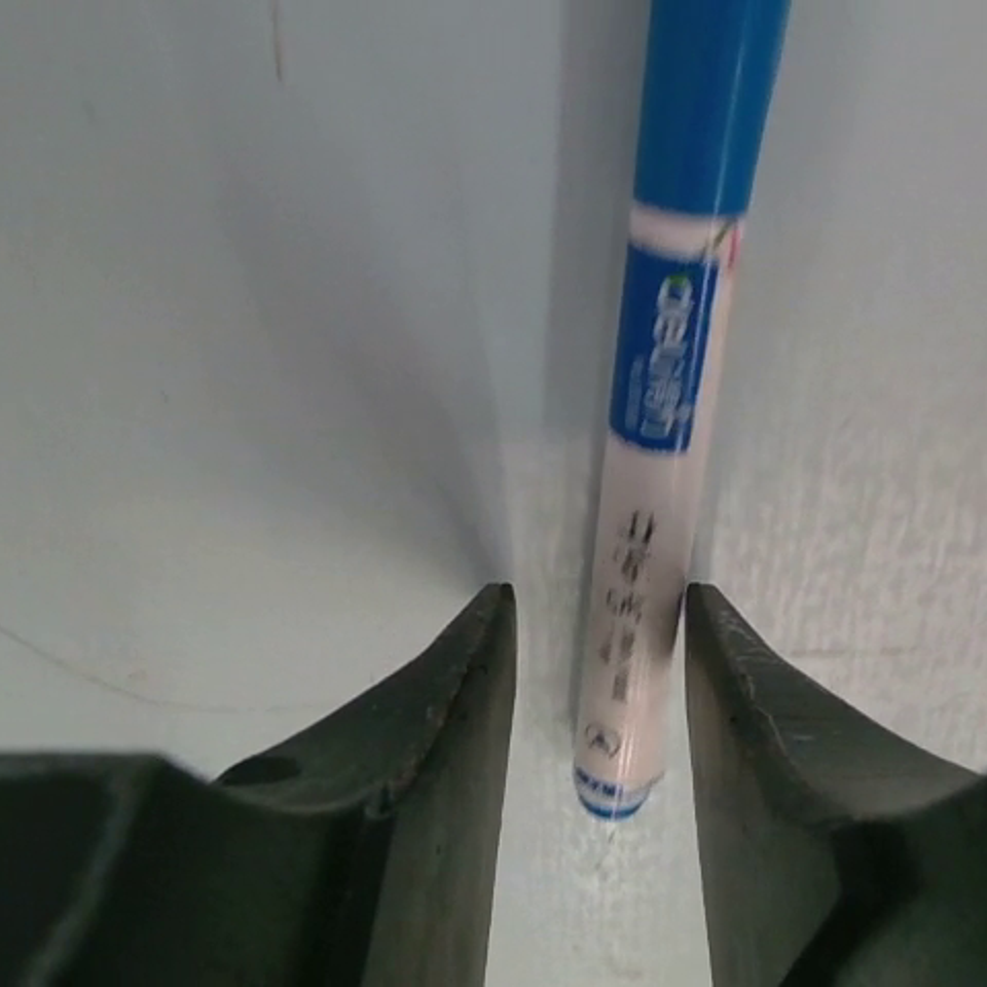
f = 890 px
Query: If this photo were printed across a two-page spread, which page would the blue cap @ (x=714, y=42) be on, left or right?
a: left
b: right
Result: b
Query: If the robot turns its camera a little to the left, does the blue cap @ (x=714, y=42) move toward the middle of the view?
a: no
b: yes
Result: a
